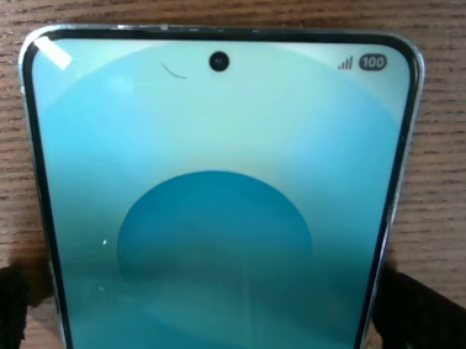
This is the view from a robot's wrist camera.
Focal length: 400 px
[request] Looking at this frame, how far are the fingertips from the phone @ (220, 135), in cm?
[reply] 4.2
